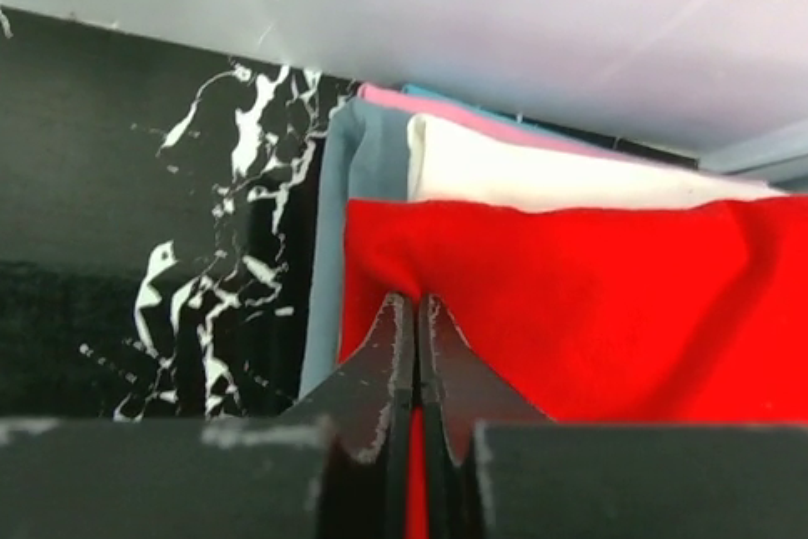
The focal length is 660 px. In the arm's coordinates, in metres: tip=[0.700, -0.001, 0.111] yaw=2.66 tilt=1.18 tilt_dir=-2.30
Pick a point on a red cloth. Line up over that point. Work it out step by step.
Red cloth: pixel (788, 309)
Going straight down, the gripper lands at: (319, 328)
Gap right in the image ≈ 0.112 m
Gap up in the image ≈ 0.003 m
Image right, in the arm's axes = (cos(yaw), sin(yaw)) = (cos(2.66), sin(2.66)) = (-0.886, 0.463)
Image up, in the arm's axes = (-sin(yaw), cos(yaw)) = (-0.463, -0.886)
Move = gap right × image right + gap up × image up = 0.112 × (-0.886, 0.463) + 0.003 × (-0.463, -0.886) = (-0.101, 0.049) m
Target = tip + move = (0.700, -0.001) + (-0.101, 0.049) = (0.599, 0.048) m
Distance to move = √((-0.101)² + 0.049²) = 0.112 m
Lined up already (within 0.02 m)? 0.112 ≥ 0.02, so no
